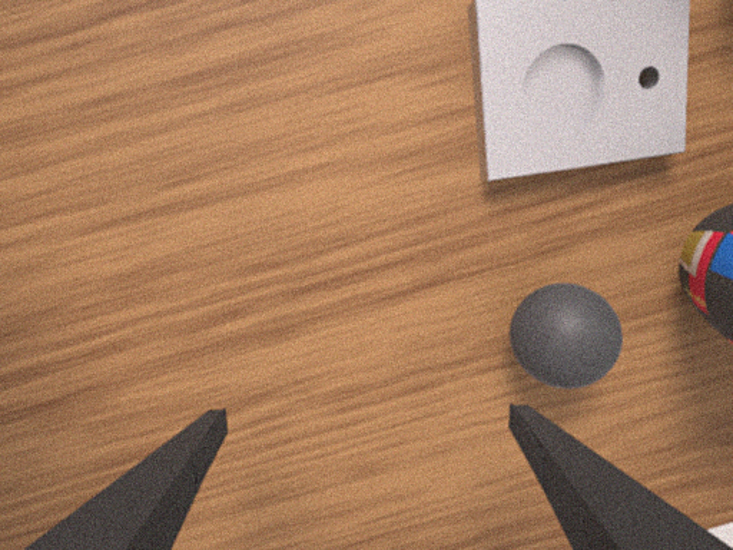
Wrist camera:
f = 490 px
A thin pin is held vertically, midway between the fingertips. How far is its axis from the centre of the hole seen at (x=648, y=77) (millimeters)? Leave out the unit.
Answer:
158
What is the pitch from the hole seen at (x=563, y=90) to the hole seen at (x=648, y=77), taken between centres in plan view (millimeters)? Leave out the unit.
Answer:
34
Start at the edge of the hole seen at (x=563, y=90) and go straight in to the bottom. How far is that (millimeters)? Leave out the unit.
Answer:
5
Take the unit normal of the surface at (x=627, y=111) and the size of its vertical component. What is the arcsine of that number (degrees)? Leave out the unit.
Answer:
90
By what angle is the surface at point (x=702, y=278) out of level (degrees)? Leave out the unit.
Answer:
78
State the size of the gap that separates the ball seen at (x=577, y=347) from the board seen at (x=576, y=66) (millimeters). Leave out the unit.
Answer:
45
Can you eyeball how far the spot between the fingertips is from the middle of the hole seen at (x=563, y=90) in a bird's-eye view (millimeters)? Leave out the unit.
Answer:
132
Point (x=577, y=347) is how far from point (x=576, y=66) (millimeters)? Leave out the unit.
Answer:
107
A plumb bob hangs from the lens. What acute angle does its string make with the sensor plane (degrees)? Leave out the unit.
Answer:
75
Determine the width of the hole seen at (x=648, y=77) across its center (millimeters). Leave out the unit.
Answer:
8
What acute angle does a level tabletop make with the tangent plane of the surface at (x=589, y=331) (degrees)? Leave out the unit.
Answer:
25
